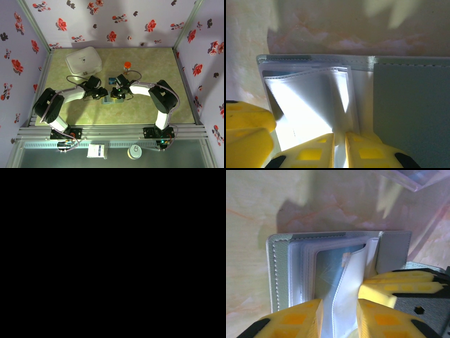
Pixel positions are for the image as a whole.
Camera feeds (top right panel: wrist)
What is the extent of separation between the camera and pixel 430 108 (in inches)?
2.38

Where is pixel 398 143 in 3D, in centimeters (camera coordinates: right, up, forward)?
(3.2, -3.1, 7.4)

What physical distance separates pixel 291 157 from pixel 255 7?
4.51 inches

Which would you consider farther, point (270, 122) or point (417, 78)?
point (270, 122)

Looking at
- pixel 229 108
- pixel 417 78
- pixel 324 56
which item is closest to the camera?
pixel 417 78

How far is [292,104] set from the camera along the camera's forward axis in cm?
10.0

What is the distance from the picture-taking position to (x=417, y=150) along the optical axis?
70mm

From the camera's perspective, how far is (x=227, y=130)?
0.077 m

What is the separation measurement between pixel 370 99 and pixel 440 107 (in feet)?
0.102

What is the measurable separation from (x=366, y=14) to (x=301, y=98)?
63 mm

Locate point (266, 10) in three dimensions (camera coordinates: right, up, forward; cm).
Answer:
(-5.4, 5.5, 10.5)

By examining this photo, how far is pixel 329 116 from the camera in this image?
95 mm

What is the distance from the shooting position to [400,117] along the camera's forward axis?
6.9 cm

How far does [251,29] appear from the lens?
12.3 centimetres

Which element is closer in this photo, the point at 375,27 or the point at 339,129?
the point at 375,27

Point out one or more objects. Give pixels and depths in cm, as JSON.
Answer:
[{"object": "card holder", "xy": [409, 98], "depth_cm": 6.4}]

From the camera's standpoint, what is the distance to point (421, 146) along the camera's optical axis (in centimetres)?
6.8
